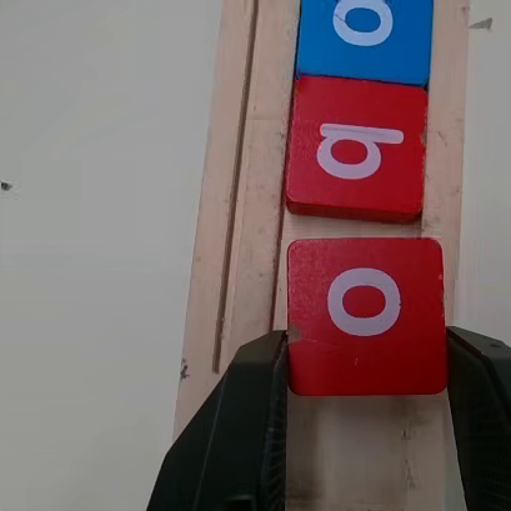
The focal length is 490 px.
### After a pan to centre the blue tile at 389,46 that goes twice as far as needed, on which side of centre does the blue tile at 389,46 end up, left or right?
left

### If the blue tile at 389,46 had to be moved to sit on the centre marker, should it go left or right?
left

